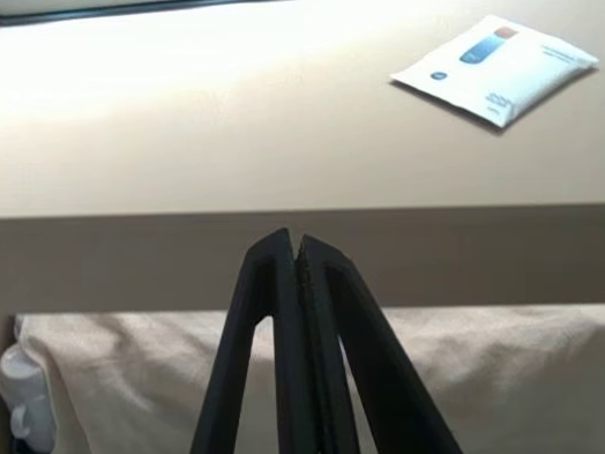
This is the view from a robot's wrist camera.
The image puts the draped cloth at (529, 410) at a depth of 79.8 cm.
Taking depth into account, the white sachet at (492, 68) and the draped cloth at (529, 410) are 38.3 cm apart.
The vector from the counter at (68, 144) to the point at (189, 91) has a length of 10.6 cm.
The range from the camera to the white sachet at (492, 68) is 59.5 cm.
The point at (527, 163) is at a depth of 51.6 cm.
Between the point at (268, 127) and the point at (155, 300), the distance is 14.9 cm.
